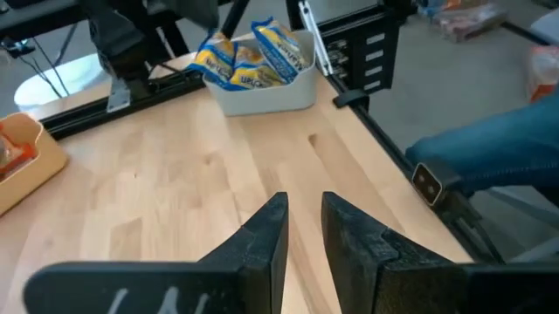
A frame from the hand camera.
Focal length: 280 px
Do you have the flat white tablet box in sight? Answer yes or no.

No

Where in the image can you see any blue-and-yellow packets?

x=253, y=60

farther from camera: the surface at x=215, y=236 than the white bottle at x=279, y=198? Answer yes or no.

Not visible

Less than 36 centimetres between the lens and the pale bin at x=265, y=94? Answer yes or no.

No

